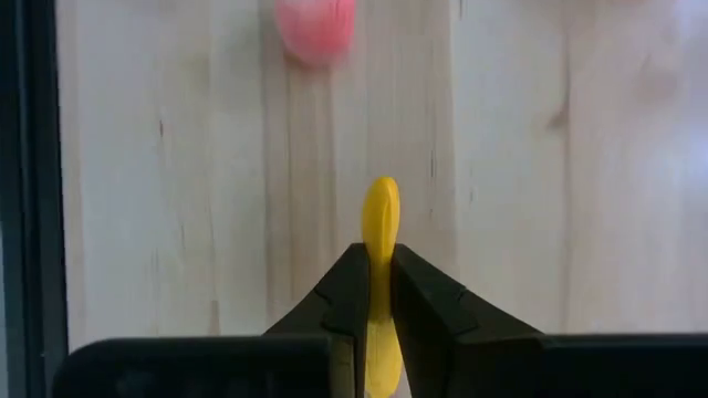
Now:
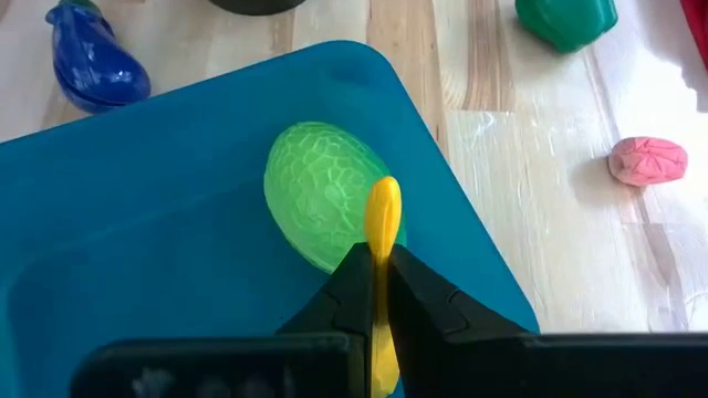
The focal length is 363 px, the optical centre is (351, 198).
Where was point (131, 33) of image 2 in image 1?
out of view
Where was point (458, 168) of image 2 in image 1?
out of view
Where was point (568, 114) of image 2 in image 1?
out of view
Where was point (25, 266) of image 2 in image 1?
out of view
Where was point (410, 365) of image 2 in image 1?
on the gripper
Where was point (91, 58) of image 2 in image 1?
out of view
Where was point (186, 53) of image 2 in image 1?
out of view
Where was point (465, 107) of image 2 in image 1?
out of view
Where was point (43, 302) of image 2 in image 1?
out of view
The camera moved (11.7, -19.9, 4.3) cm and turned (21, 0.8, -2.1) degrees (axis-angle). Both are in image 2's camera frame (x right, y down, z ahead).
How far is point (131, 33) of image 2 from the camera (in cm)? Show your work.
In image 1: out of view, so can't triangulate
Depth ≈ 20.6 cm
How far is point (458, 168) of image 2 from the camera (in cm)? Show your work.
In image 1: out of view, so can't triangulate
Depth ≈ 18.9 cm
